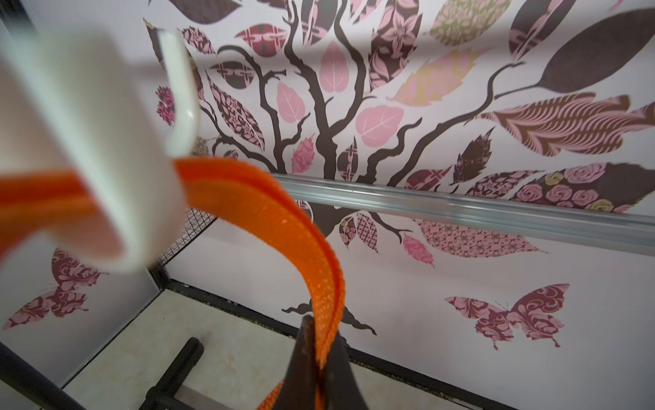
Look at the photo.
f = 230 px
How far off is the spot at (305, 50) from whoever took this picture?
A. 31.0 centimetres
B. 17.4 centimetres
A. 31.0 centimetres
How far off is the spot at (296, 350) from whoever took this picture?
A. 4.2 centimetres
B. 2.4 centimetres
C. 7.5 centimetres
C. 7.5 centimetres
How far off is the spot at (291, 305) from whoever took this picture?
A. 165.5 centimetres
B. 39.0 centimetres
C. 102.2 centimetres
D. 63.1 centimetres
D. 63.1 centimetres
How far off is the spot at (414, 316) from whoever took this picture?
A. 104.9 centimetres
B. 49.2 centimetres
B. 49.2 centimetres
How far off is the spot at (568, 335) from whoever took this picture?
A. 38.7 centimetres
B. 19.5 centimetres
A. 38.7 centimetres
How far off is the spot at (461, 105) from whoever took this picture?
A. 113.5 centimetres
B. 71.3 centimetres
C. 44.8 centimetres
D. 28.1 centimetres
D. 28.1 centimetres
